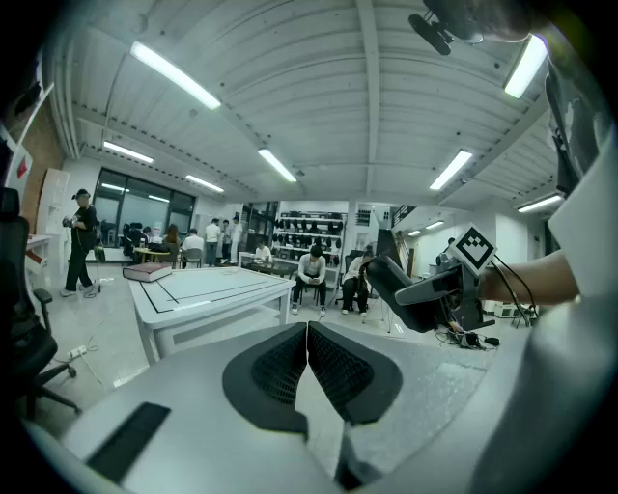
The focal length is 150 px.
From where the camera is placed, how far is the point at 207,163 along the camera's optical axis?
3.01 metres

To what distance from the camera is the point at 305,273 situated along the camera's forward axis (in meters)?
2.52

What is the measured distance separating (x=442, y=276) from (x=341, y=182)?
13.056ft

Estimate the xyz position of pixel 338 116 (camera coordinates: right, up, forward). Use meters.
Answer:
(0.416, 1.815, 1.585)

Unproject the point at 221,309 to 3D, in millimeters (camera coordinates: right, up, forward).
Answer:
(-295, -211, 434)

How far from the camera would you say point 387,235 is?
6415mm

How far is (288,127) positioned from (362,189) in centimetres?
267.6

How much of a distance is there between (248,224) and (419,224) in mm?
6884

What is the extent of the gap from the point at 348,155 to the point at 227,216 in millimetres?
5052

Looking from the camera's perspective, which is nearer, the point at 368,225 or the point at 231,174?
the point at 231,174

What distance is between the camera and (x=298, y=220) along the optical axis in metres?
3.92

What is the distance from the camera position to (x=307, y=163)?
294.2cm

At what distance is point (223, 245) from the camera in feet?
16.89

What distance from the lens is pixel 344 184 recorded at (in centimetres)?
372.9

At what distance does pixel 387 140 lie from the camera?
1836 millimetres

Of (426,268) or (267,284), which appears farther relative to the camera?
(426,268)

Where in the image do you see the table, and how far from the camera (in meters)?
(202,291), 0.497 meters

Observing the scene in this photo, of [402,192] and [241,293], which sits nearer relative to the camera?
[241,293]
